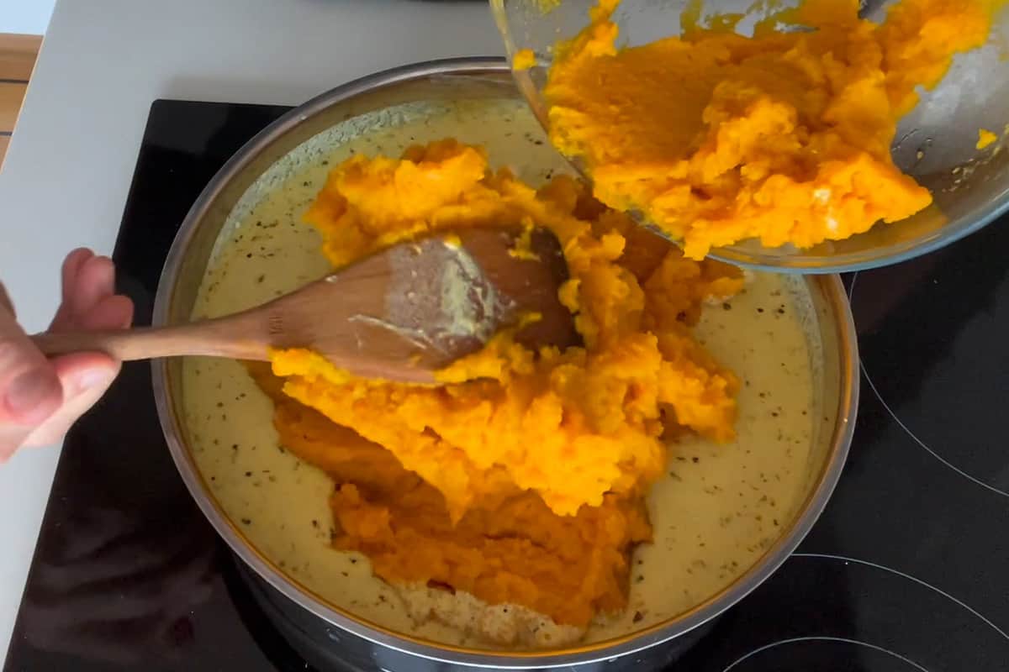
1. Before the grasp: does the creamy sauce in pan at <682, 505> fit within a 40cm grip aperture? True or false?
true
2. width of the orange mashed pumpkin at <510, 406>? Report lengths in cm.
17.0
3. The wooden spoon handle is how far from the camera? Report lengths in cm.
50.3
